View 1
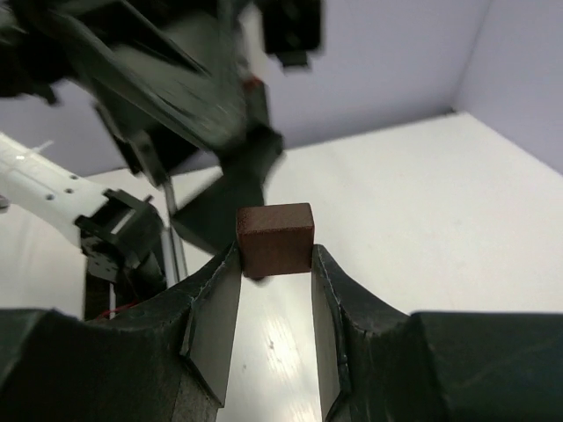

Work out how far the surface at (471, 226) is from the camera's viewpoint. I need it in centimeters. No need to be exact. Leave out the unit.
55

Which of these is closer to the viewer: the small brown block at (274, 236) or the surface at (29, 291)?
small brown block at (274, 236)

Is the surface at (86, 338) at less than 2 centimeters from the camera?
nope

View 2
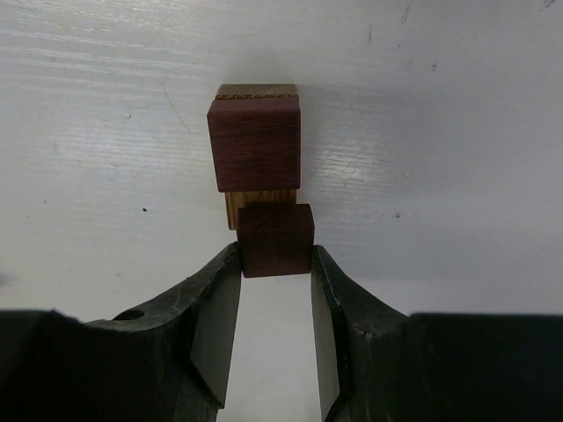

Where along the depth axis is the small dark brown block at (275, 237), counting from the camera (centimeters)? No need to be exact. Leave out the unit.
13

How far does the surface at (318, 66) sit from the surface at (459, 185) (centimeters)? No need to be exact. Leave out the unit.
9

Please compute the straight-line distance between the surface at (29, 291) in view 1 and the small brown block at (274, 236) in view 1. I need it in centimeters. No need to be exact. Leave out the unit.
51

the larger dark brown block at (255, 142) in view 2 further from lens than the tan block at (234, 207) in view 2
nope

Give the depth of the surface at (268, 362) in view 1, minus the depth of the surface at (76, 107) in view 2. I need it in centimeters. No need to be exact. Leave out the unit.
27

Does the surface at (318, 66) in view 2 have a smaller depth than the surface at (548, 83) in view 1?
yep

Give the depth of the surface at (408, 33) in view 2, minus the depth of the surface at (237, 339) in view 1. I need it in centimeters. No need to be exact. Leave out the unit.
-30

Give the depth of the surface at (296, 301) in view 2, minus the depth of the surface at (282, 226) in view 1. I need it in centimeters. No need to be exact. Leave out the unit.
7

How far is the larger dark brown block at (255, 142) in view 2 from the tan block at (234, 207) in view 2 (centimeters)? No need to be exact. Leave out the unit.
4

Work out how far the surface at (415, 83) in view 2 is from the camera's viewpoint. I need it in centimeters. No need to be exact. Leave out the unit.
13

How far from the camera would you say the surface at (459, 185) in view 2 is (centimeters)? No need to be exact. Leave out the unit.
16

